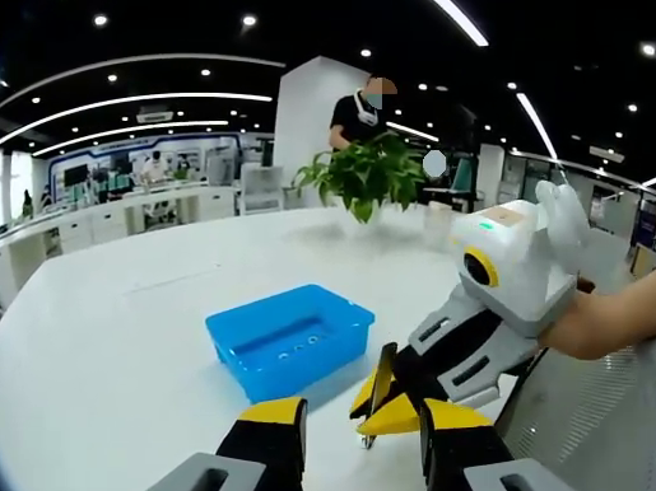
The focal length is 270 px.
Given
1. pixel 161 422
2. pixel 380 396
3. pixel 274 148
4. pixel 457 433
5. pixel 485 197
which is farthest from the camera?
pixel 485 197

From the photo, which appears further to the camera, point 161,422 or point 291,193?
point 291,193

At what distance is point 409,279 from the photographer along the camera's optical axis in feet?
1.774

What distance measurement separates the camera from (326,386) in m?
0.257

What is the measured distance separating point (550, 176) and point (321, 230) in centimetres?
551.1

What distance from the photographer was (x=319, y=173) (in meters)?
0.805

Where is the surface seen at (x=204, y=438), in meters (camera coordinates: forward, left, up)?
(0.179, 0.121, -0.167)

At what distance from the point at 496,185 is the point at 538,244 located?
574.6 cm

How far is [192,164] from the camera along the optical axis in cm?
480.9

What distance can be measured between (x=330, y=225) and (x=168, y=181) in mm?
4932

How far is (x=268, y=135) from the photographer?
17.014ft

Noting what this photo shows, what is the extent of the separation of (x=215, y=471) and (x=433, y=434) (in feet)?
0.241

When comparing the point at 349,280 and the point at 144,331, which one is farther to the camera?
the point at 349,280

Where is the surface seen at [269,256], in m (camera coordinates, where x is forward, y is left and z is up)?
(0.659, 0.146, -0.025)

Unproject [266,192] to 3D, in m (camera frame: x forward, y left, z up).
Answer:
(3.060, 0.723, 0.621)

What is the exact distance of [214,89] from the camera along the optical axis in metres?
4.025

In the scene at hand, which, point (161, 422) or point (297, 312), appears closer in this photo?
point (161, 422)

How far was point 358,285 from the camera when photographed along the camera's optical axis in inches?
20.02

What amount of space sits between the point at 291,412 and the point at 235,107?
5.865 m

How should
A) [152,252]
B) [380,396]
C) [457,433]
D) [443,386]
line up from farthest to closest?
1. [152,252]
2. [380,396]
3. [443,386]
4. [457,433]

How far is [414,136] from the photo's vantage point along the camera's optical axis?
4500 mm

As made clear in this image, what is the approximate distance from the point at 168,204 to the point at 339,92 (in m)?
3.176

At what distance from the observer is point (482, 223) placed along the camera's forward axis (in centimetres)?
12.8
